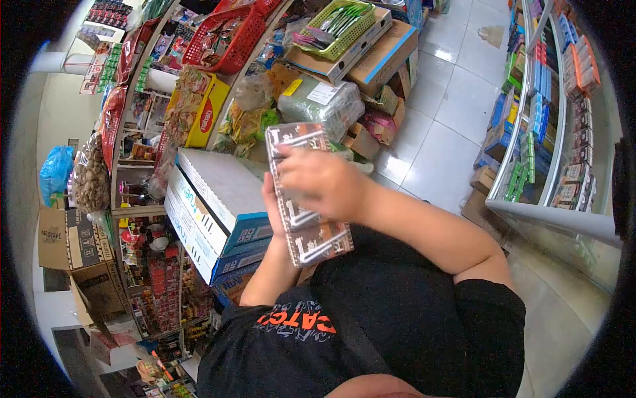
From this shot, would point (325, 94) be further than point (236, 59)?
Yes

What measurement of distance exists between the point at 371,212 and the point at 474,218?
1218mm

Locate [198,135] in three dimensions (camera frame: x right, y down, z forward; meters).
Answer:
(-0.440, -0.196, 0.627)

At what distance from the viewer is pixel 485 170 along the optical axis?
0.794m

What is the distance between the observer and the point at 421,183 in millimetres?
1259

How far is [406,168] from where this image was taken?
130.5 cm

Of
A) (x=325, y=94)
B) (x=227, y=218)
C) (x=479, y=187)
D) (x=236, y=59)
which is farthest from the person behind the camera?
(x=479, y=187)

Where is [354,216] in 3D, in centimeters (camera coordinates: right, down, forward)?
(4.2, 3.3, 24.4)

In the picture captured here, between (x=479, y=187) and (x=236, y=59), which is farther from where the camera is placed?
(x=479, y=187)

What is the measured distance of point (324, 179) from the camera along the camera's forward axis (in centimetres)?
21.4

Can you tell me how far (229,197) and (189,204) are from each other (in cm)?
19.0

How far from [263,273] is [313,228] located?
142 millimetres

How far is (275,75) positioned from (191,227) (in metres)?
0.798

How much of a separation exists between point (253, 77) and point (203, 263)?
86.9 centimetres

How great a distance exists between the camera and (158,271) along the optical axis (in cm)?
79.5

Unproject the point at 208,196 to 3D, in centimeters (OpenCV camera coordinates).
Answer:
(-29.6, 1.9, 48.8)

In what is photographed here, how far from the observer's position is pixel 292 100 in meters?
0.768

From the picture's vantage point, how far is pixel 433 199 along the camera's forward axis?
47.28 inches

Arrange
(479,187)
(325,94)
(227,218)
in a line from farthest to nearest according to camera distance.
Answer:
(479,187) → (325,94) → (227,218)

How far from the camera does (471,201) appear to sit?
3.434 feet

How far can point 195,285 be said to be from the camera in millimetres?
1295

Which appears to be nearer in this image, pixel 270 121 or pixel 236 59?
pixel 236 59

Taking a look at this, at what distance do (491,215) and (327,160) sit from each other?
1317 millimetres
